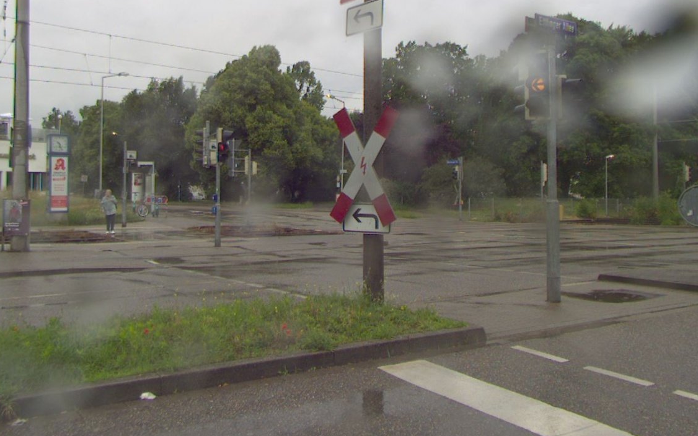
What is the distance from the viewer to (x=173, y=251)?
1515cm

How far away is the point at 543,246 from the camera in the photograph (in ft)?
27.7

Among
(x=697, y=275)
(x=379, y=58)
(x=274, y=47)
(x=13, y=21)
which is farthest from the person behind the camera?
(x=379, y=58)

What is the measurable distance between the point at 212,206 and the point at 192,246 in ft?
5.39

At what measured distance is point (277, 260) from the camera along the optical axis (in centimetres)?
663

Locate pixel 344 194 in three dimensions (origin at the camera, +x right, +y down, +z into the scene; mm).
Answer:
(-71, -252, 6858)

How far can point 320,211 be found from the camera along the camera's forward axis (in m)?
6.93

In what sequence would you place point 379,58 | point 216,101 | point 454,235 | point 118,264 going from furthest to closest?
point 379,58 > point 216,101 > point 118,264 > point 454,235

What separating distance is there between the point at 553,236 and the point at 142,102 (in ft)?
243

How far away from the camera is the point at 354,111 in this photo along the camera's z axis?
22.5ft

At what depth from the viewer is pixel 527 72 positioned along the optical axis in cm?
835

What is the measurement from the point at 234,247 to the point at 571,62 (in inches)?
1761

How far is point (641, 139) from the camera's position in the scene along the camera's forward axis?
5395 centimetres

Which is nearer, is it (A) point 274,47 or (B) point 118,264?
(B) point 118,264

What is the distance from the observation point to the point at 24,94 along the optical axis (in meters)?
14.4

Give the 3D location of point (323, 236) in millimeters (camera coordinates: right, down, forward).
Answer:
(-298, 195, 6775)

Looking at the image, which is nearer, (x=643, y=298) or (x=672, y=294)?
(x=643, y=298)

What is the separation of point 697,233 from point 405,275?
6661mm

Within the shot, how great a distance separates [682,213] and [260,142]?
51.3 m

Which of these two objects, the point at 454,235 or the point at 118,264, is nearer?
the point at 454,235

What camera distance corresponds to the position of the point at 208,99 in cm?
5871

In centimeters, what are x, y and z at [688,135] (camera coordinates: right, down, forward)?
(3019, -725, 5855)

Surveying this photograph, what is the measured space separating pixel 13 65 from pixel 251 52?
49.9 meters
